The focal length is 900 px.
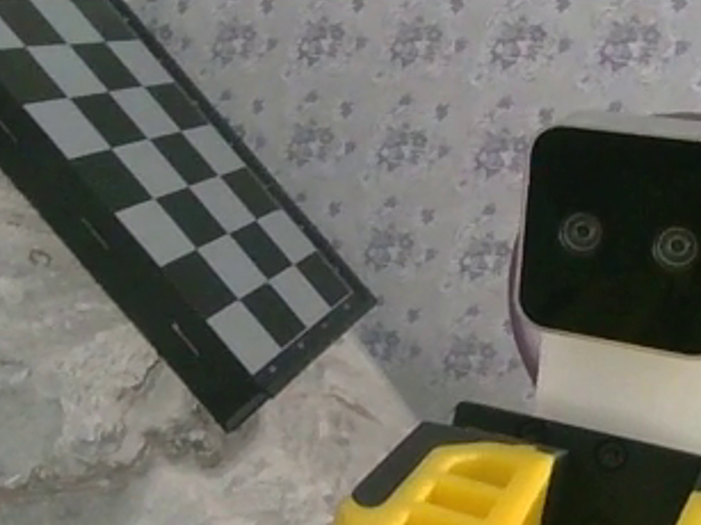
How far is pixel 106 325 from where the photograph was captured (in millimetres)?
523

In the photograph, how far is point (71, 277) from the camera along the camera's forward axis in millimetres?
528

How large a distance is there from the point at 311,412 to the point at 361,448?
0.048 m

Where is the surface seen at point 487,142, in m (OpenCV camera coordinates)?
(0.106, -0.091, 0.685)

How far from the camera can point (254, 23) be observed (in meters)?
0.769

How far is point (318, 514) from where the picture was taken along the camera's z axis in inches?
21.72

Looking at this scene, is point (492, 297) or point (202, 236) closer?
point (202, 236)

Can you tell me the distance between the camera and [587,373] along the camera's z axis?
0.175 m

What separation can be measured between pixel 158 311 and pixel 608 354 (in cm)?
39.1

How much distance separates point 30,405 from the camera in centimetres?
45.2

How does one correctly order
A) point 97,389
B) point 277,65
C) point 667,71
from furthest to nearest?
point 277,65
point 667,71
point 97,389

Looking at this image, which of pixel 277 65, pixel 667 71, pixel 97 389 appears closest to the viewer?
pixel 97 389

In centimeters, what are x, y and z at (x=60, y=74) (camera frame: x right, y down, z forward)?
(-17.6, -11.5, 56.5)

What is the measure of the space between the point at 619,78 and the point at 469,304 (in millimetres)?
206

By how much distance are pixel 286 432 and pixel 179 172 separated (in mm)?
182

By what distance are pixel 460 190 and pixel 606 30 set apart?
0.161 m

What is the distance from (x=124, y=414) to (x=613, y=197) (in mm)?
387

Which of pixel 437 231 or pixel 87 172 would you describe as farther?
pixel 437 231

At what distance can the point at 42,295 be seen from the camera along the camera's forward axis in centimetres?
50.3

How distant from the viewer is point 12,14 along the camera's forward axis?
0.563 m

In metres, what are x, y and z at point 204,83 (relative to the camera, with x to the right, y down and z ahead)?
(-0.126, -0.156, 0.799)

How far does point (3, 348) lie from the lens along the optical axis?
1.514ft
